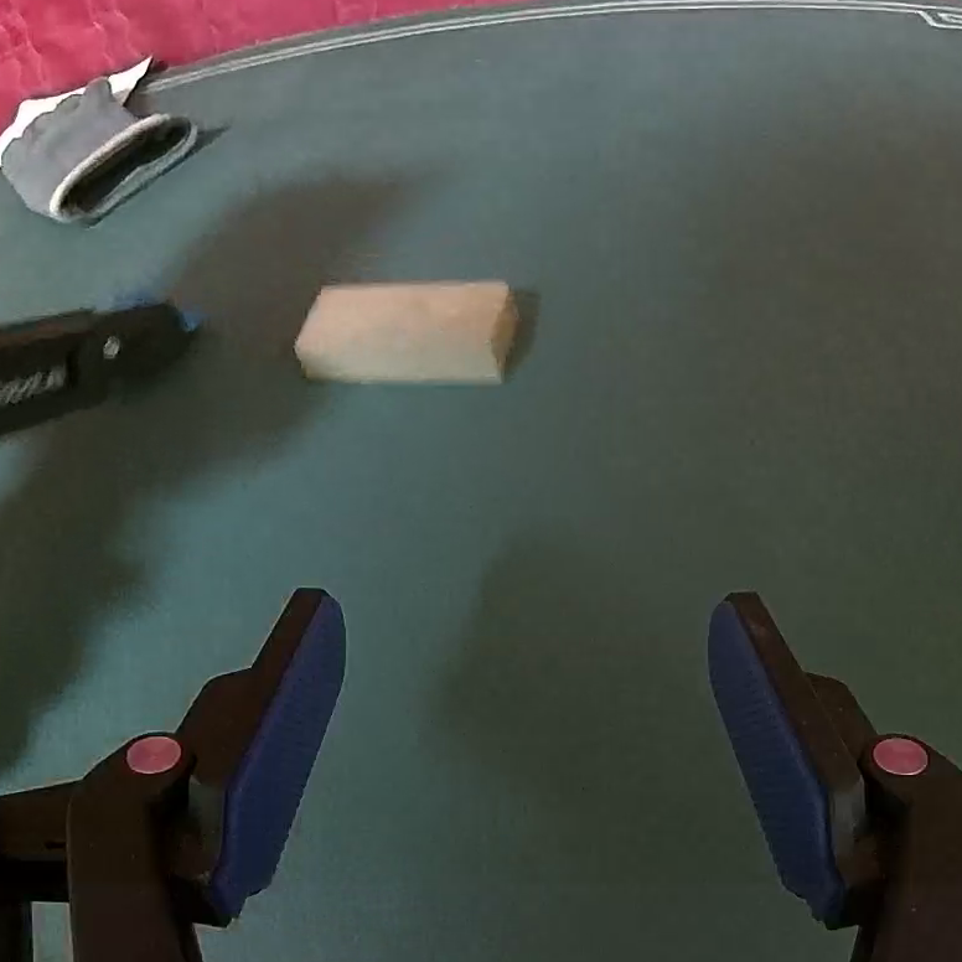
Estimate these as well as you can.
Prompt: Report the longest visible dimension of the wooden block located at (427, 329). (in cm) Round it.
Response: 6

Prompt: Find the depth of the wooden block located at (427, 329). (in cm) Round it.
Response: 21

